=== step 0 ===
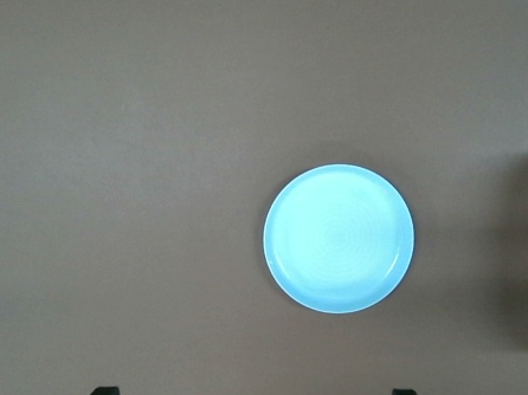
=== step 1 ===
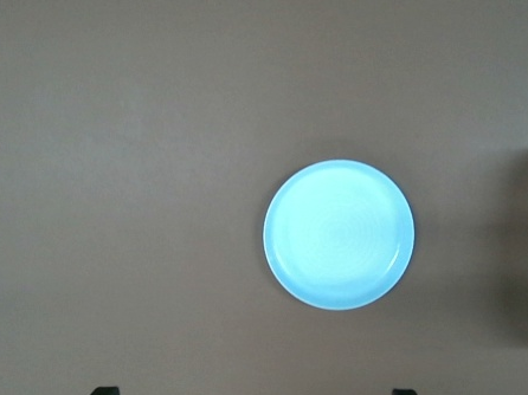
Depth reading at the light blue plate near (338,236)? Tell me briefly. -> Roughly 57.9 centimeters.
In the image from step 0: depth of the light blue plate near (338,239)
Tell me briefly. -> 58.1 centimeters from the camera.
